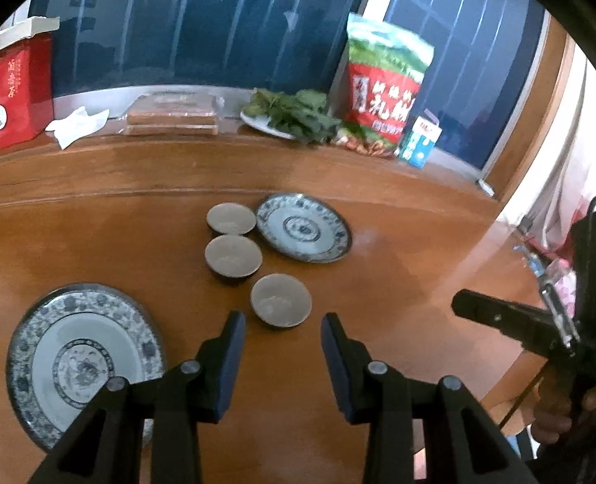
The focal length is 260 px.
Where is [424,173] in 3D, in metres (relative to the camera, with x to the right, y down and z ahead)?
(0.295, -0.160, 0.526)

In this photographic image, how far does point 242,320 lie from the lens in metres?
0.113

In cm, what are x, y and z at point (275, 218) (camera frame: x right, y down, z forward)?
(-3.3, -3.5, 37.1)

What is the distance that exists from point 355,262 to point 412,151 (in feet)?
1.058

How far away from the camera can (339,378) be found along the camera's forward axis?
7.7 centimetres

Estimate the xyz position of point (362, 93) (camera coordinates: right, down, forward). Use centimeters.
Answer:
(11.2, -25.1, 36.7)

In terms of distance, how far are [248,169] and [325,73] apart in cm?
26.5

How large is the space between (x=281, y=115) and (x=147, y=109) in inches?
7.92

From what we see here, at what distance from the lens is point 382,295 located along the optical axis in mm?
332

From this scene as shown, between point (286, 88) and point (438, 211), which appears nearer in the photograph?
point (286, 88)

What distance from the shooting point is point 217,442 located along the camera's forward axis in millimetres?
153

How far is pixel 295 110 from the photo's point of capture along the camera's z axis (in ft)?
1.186

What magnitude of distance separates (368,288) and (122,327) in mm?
298

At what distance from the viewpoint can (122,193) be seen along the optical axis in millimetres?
318

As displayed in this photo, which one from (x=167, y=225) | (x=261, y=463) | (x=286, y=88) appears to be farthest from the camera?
(x=286, y=88)

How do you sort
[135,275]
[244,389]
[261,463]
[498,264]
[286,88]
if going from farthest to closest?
[498,264] → [286,88] → [135,275] → [244,389] → [261,463]

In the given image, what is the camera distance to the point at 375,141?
409 mm

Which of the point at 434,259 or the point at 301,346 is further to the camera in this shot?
the point at 434,259

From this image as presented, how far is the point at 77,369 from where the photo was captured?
140mm

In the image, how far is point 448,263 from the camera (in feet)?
1.490

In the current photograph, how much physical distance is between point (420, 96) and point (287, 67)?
0.324 meters

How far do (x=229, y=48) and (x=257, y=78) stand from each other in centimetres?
8.2

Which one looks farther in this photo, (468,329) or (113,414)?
(468,329)
